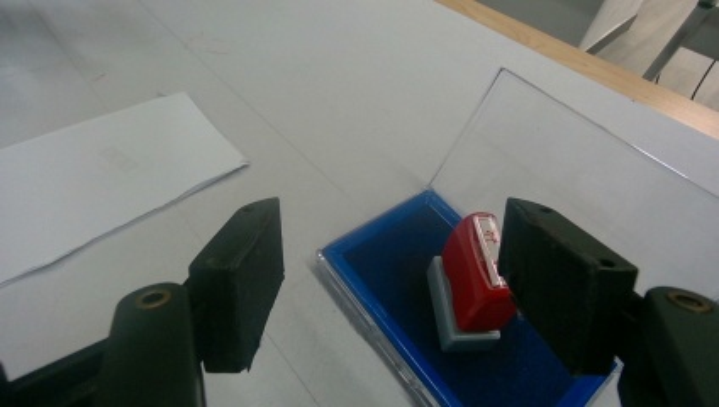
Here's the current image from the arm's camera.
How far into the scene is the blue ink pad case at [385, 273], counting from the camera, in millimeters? It's 197 millimeters away.
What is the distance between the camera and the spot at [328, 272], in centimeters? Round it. 20 centimeters, roughly.
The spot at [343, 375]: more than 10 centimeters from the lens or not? Yes.
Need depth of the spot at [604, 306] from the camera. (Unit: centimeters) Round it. Its depth is about 7 centimeters.
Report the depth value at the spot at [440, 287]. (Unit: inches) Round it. It's roughly 7 inches from the lens.
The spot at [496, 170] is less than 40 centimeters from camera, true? Yes.
